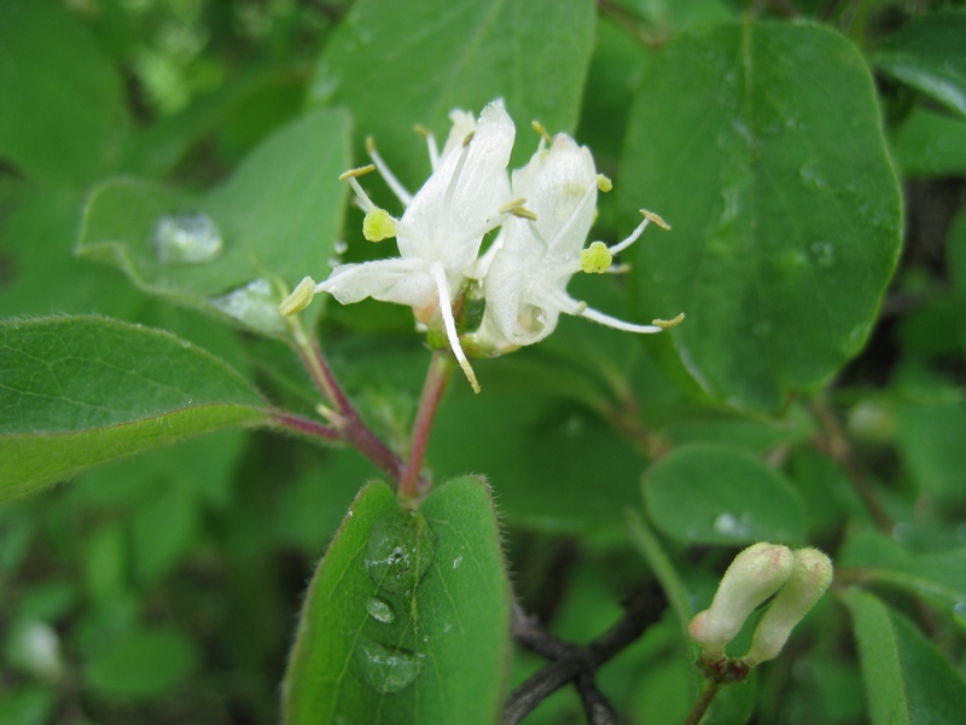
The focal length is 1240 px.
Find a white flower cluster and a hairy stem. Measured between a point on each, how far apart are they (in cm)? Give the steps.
White flower cluster: at (461, 231), depth: about 8.2 cm
Hairy stem: at (343, 406), depth: about 9.1 cm
Offset across the image: about 1.5 cm
Depth offset = 9.1 - 8.2 = 0.9 cm
Distance = sqrt(offset across the image^2 + depth offset^2) = sqrt(1.5^2 + 0.9^2) = 1.7 cm
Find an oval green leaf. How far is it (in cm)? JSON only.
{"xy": [763, 207], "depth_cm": 9.4}
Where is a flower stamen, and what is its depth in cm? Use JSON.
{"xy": [452, 323], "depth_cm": 7.9}
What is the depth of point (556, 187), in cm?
8.3
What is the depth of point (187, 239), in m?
0.10
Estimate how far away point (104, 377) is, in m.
0.08
